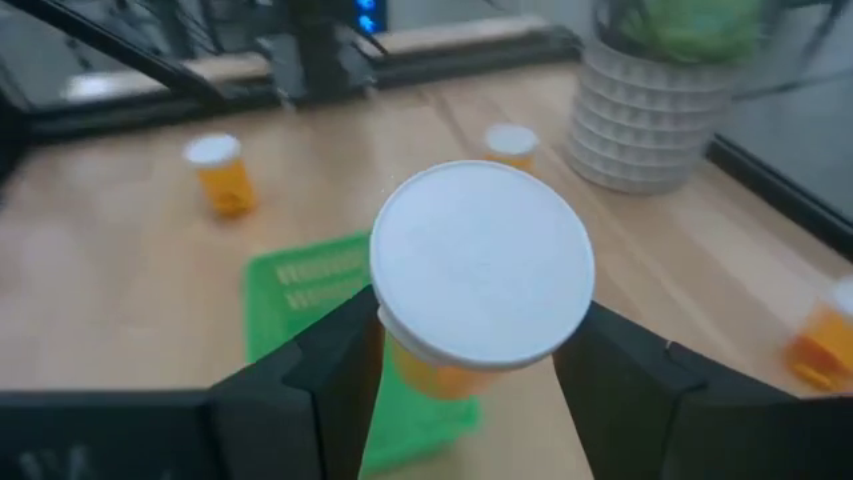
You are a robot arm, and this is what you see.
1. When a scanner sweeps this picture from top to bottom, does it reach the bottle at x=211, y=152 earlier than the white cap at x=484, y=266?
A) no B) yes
B
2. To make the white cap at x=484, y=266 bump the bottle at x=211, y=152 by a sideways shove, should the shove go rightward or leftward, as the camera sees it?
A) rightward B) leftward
B
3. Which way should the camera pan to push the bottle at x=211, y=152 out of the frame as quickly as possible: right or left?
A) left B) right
B
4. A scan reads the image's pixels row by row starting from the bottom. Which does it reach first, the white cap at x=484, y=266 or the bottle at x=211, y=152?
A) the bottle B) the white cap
B
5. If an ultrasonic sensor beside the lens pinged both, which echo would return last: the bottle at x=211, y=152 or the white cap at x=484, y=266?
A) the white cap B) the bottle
B
